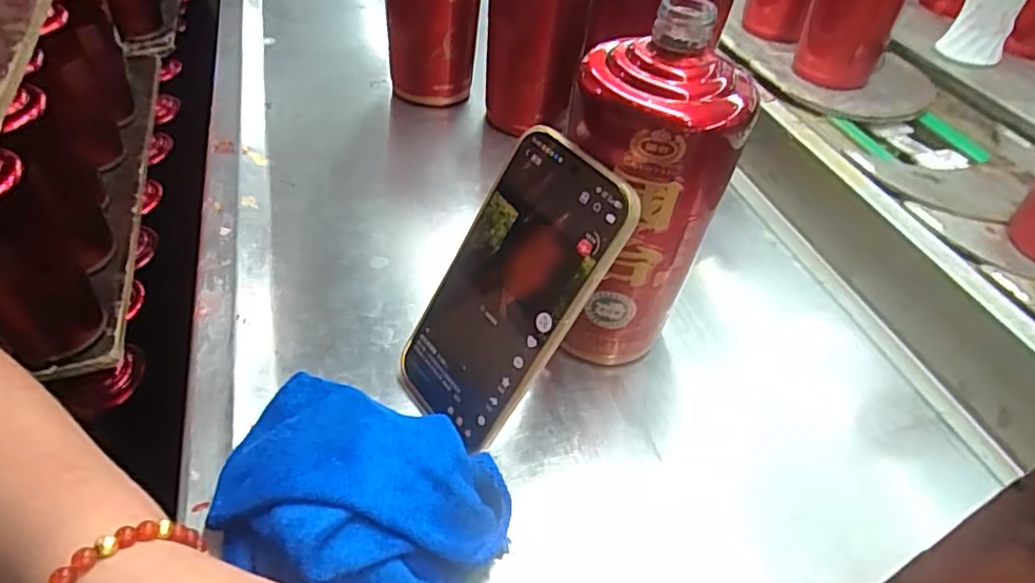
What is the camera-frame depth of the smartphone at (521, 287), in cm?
31.5
